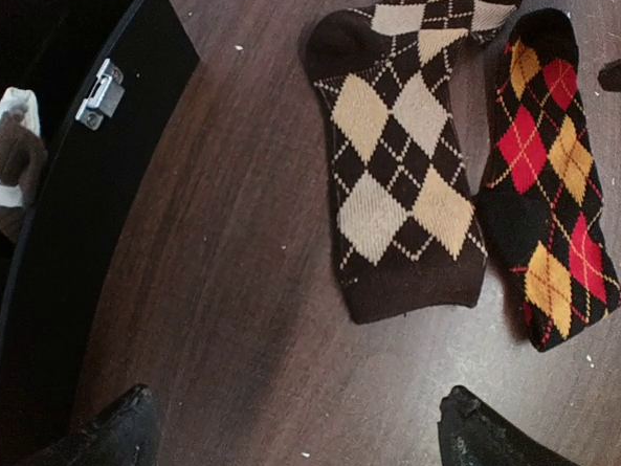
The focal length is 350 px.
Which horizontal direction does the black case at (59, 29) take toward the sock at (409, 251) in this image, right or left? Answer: right
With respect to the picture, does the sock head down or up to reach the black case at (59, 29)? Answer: up
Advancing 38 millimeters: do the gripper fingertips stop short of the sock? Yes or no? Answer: yes
